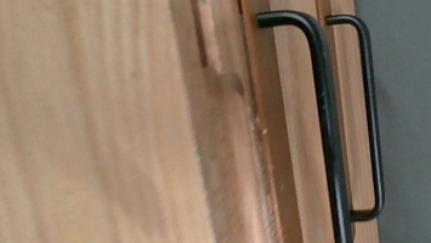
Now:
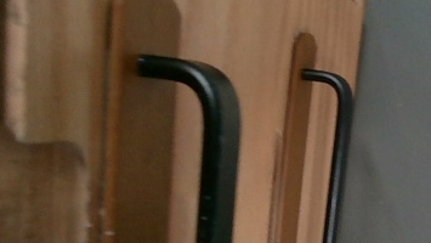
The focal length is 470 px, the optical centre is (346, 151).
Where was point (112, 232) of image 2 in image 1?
[266, 130]
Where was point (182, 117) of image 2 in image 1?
[279, 54]
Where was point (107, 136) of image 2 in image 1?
[251, 69]
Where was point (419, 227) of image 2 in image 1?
out of view
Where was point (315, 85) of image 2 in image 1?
[335, 28]
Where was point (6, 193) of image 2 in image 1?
[214, 109]
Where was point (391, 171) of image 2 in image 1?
[401, 92]
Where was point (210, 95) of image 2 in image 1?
[309, 27]
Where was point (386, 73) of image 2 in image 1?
[379, 10]
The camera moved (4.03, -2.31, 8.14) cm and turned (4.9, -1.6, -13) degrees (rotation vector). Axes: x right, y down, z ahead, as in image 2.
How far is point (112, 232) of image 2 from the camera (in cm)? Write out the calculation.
Match in image 1: (266, 130)
Lens distortion: small
Corrected for the turn = (266, 130) rotated by (-4.9, 1.6, 13) degrees = (282, 154)
Shift in x = 282 - 112 = 170 px
Pixels from centre = 282 - 346 = -64 px
Depth = (focal length × move right - pixels from centre × move ahead) / shift = (470 × 4.03 - (-64) × 8.14) / 170 = (1894.1 - (-520.96)) / 170 = 2415.06 / 170 = 14.2 cm
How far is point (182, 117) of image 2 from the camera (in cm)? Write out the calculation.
Match in image 1: (279, 54)
Lens distortion: small
Corrected for the turn = (279, 54) rotated by (-4.9, 1.6, 13) degrees = (312, 84)
Shift in x = 312 - 182 = 130 px
Pixels from centre = 312 - 346 = -34 px
Depth = (focal length × move right - pixels from centre × move ahead) / shift = (470 × 4.03 - (-34) × 8.14) / 130 = (1894.1 - (-276.76)) / 130 = 2170.86 / 130 = 16.7 cm
